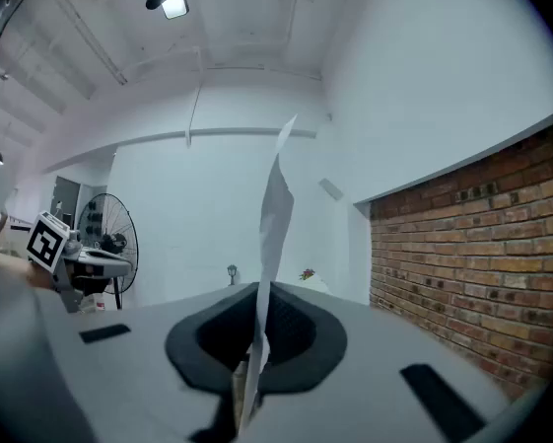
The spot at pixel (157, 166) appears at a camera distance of 1143 millimetres.
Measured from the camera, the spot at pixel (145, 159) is 1131 millimetres away.
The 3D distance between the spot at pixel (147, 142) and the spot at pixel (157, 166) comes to 385 millimetres.
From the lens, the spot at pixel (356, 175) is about 1064 millimetres away.
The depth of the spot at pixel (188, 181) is 1172 millimetres.
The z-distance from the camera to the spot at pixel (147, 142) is 1145 millimetres.
